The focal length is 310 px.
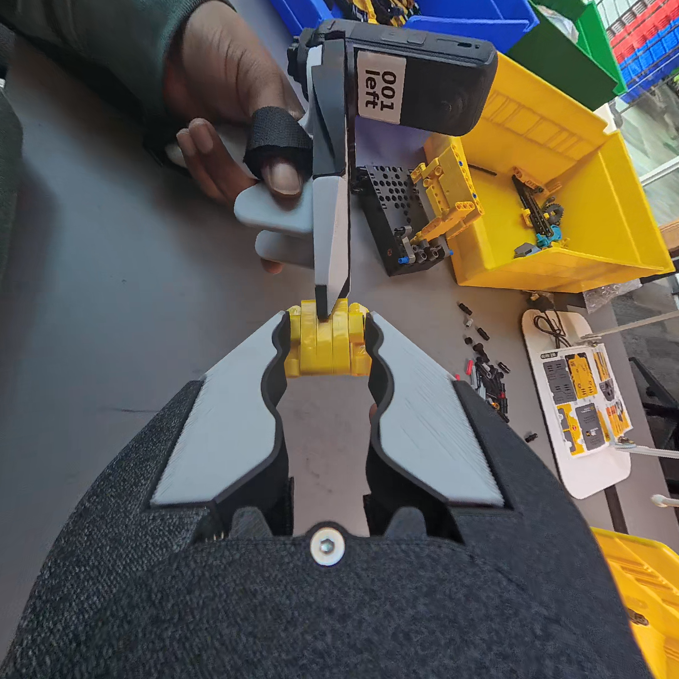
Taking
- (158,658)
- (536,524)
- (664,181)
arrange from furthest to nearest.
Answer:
(664,181) > (536,524) > (158,658)

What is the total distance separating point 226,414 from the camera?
3.17 inches

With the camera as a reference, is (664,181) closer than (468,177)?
No

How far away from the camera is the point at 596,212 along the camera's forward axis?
461 mm

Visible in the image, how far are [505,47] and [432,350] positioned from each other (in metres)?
0.41

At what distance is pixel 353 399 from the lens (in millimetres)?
253

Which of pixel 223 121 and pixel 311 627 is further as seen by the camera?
pixel 223 121

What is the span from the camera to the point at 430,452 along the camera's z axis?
0.07m

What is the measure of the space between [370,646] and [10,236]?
25.3cm

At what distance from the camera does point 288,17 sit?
1.018ft

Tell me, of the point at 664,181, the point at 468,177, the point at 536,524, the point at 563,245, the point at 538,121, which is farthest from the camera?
the point at 664,181

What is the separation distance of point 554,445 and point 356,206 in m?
0.34

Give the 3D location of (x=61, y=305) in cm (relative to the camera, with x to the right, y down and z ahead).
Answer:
(-16.1, -2.0, 17.6)

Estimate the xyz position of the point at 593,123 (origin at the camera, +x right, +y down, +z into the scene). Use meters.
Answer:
(0.327, -0.278, 0.418)

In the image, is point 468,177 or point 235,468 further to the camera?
point 468,177

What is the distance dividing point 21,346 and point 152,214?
111 millimetres

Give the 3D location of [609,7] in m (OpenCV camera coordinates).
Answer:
(2.924, -3.607, 3.544)

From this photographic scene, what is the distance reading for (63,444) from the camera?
16.0cm

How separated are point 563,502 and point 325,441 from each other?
0.18 meters

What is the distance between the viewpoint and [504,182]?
0.46 metres

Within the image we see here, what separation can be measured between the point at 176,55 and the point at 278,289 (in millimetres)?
148

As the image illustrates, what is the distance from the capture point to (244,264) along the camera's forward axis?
23.7 centimetres

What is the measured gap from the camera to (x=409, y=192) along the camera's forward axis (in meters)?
0.32
